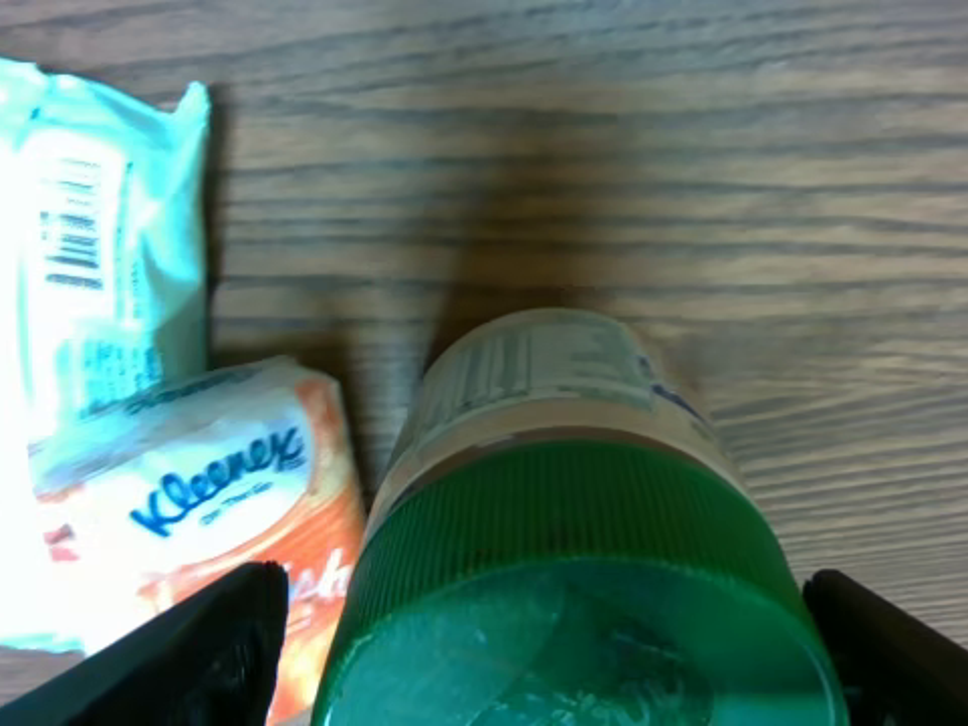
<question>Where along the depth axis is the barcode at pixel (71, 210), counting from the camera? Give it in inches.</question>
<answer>4.5 inches.</answer>
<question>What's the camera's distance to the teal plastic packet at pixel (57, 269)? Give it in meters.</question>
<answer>0.118 meters.</answer>
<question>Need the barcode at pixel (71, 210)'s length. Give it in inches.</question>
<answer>0.9 inches.</answer>
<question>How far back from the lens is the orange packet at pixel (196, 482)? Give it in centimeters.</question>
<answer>11.2 centimeters.</answer>
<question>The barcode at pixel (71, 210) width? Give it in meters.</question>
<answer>0.010 meters.</answer>
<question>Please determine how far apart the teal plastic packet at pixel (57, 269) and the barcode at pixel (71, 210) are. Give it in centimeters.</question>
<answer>1.2 centimeters.</answer>
